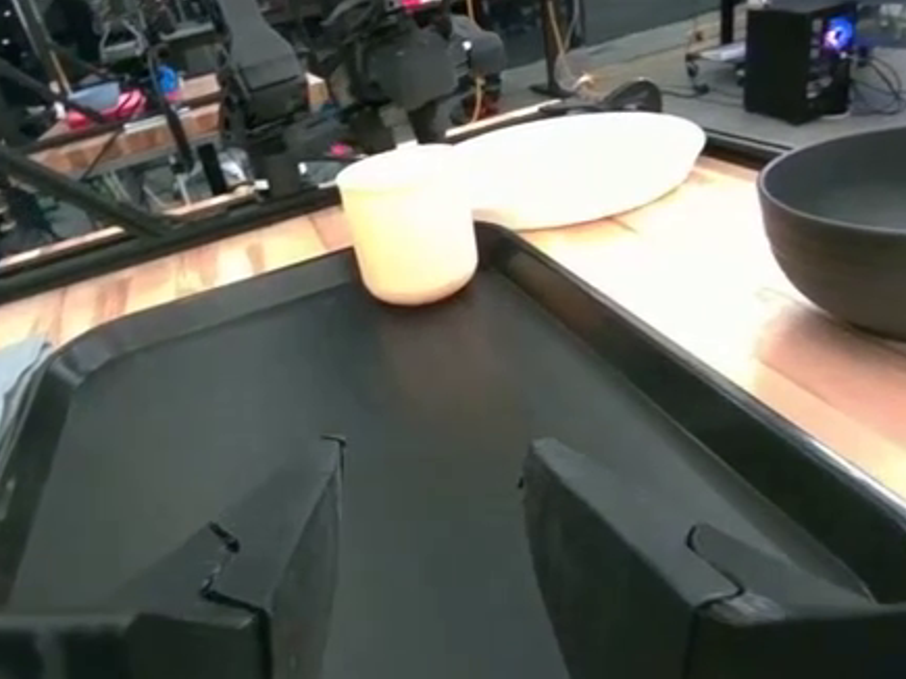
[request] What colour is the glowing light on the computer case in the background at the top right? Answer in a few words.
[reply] Blue-purple
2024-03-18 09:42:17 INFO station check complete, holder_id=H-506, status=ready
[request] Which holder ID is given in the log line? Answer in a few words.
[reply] H-506
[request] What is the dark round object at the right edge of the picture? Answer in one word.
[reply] Bowl
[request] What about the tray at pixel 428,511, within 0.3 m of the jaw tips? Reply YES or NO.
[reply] YES
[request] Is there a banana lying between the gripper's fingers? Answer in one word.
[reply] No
